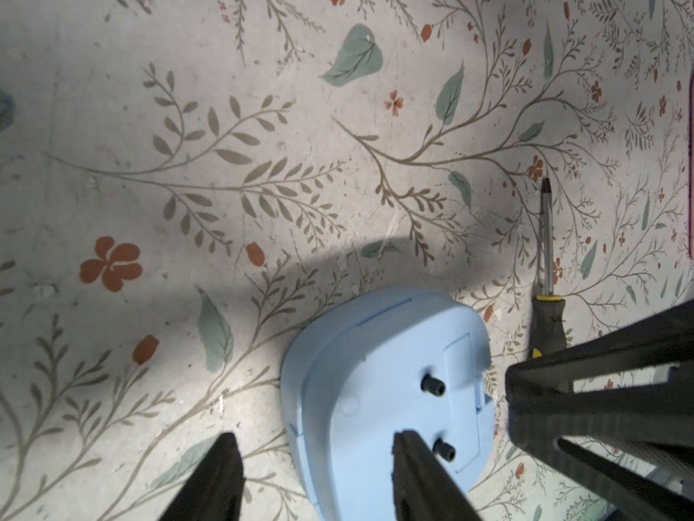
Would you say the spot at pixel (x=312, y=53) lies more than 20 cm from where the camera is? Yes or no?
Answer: no
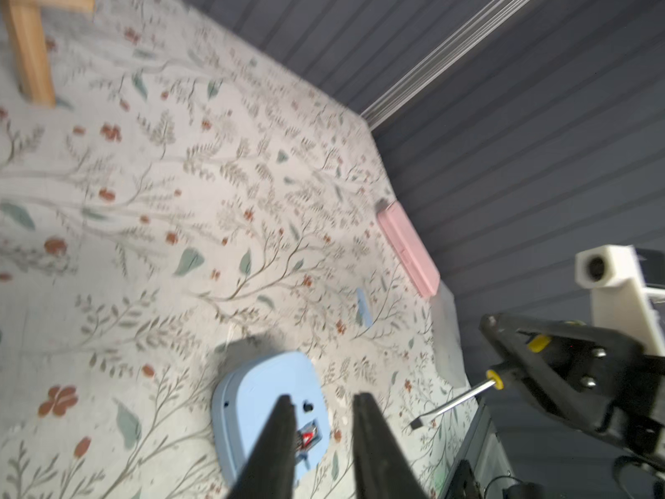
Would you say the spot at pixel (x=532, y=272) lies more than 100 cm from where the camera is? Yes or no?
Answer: no
